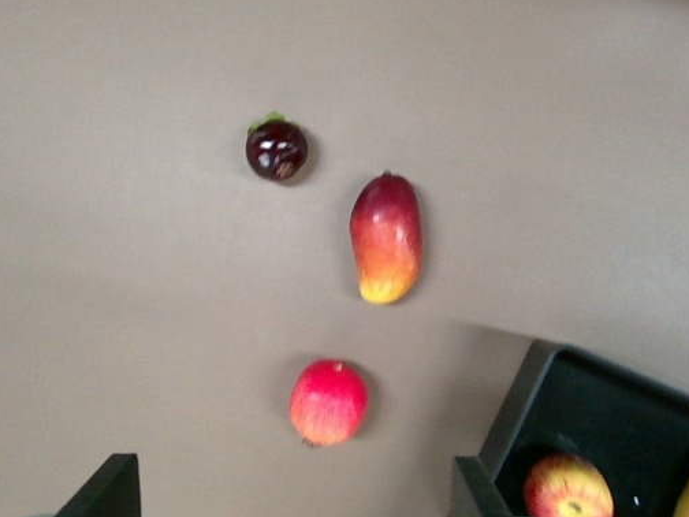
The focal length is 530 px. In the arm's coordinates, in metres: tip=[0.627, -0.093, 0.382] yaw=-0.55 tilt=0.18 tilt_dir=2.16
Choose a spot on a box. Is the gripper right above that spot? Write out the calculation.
Box: at (529, 401)
Going straight down, the gripper lands at: (379, 338)
Error right in the image ≈ 0.127 m
Error up in the image ≈ -0.038 m
Image right, in the arm's axes = (cos(yaw), sin(yaw)) = (cos(-0.55), sin(-0.55)) = (0.853, -0.523)
Image up, in the arm's axes = (-sin(yaw), cos(yaw)) = (0.523, 0.853)
Move = error right * image right + error up * image up = 0.127 * (0.853, -0.523) + (-0.038) * (0.523, 0.853) = (0.088, -0.099) m
Goal = tip + move = (0.627, -0.093) + (0.088, -0.099) = (0.715, -0.192) m
Distance to move = sqrt(0.088^2 + (-0.099)^2) = 0.132 m
Lined up (within 0.02 m)? 0.132 >= 0.02, so no
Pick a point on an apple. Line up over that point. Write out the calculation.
Apple: at (569, 497)
Going straight down, the gripper lands at: (379, 338)
Error right in the image ≈ 0.167 m
Error up in the image ≈ -0.131 m
Image right, in the arm's axes = (cos(yaw), sin(yaw)) = (cos(-0.55), sin(-0.55)) = (0.853, -0.523)
Image up, in the arm's axes = (-sin(yaw), cos(yaw)) = (0.523, 0.853)
Move = error right * image right + error up * image up = 0.167 * (0.853, -0.523) + (-0.131) * (0.523, 0.853) = (0.074, -0.199) m
Goal = tip + move = (0.627, -0.093) + (0.074, -0.199) = (0.701, -0.292) m
Distance to move = sqrt(0.074^2 + (-0.199)^2) = 0.212 m
Lined up already (within 0.02 m)? 0.212 >= 0.02, so no
